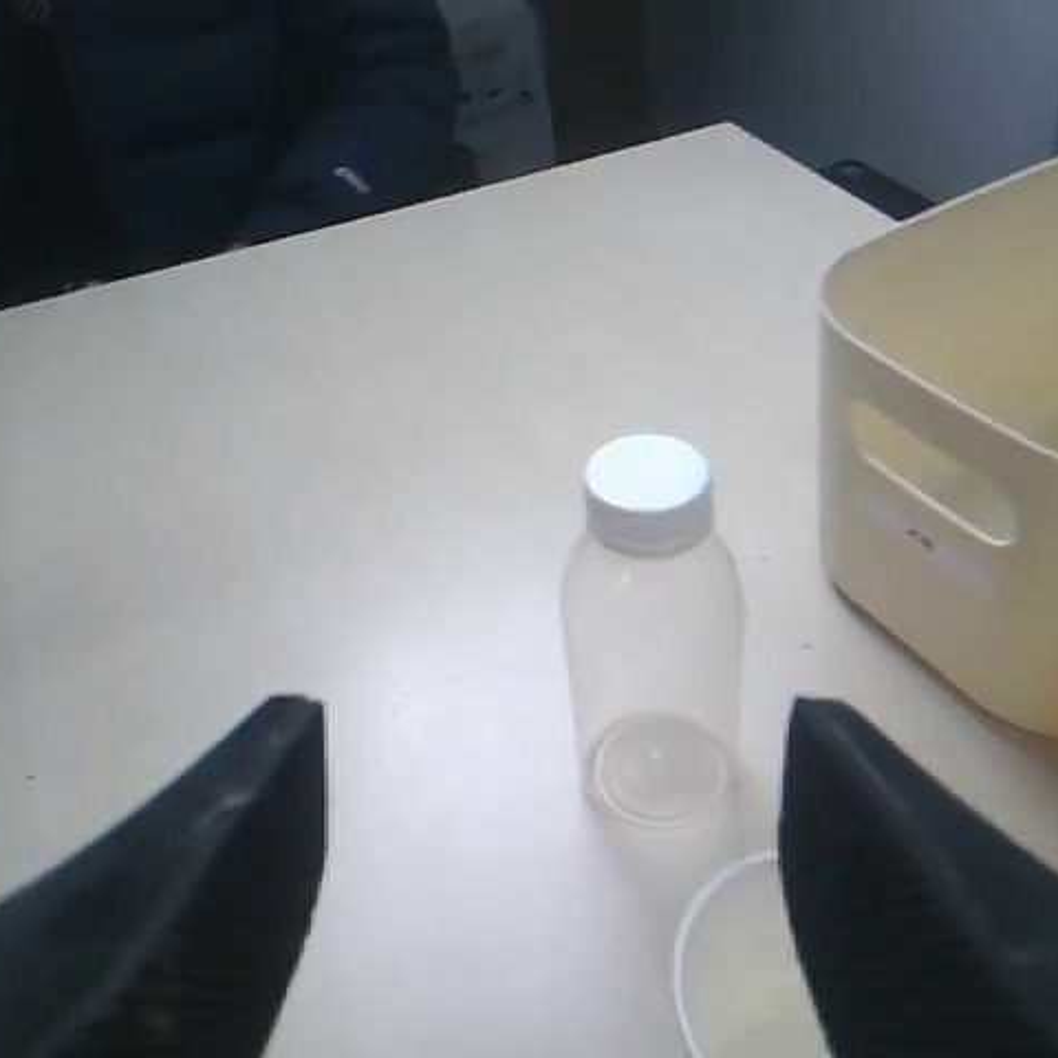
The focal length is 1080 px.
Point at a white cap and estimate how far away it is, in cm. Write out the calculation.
Location: (649, 490)
Edge pixels: (587, 495), (713, 495)
Size in pixels = 713 − 587 = 126 px
Actual size ≈ 3.7 cm
Distance = focal length × actual size / size in pixels = 1080 × 3.7 / 126 = 31.7 cm
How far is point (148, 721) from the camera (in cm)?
46.8
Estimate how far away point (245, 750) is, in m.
0.10
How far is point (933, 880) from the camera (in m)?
0.08
